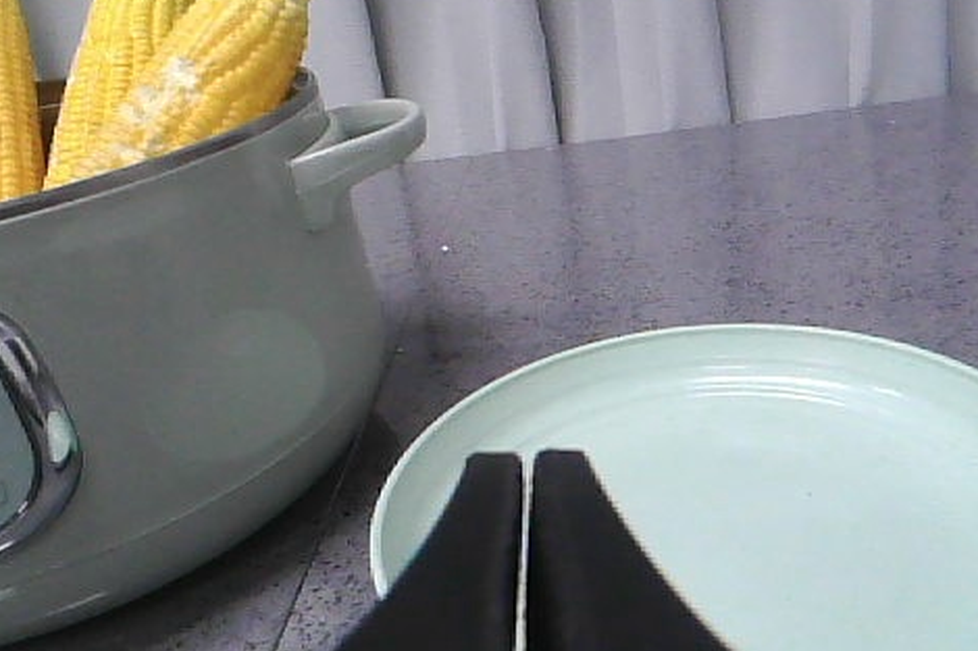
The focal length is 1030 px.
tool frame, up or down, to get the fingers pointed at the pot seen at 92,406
Move the gripper down.
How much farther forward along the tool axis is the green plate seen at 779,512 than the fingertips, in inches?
Close to 6.4in.
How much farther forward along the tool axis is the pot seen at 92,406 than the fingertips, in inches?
Close to 5.7in.
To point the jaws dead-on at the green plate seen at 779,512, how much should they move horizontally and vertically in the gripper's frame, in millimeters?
You'd move 77mm right and 110mm down.
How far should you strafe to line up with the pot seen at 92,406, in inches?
Roughly 4.5in left for the pot seen at 92,406.
